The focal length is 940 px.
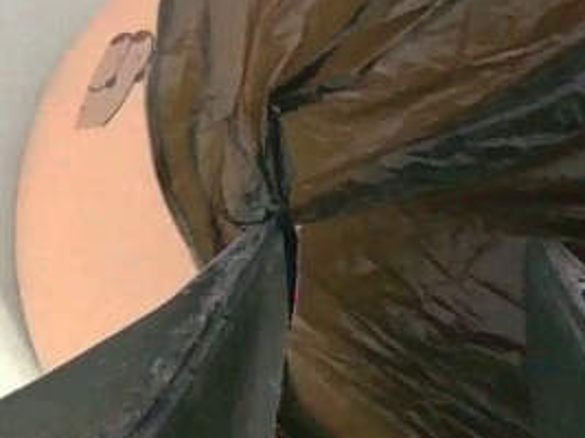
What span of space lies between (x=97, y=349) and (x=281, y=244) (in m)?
0.048

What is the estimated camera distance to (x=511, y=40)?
13.9 centimetres

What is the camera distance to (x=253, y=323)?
0.119 meters

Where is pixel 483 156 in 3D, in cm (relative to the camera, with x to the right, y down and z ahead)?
(3.0, -1.0, 14.3)

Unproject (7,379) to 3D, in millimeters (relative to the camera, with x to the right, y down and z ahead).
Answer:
(-85, 48, 302)

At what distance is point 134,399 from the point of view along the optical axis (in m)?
0.085

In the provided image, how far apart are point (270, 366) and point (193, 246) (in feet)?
0.143

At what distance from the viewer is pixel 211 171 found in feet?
0.538

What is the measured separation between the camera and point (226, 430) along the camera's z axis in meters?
0.103

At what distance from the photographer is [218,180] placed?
0.536ft

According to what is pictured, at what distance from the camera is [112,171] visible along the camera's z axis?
0.257 meters

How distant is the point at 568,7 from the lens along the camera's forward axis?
136 millimetres

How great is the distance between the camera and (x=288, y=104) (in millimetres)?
154

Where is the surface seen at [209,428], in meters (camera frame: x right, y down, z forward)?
(-0.008, 0.020, 0.095)
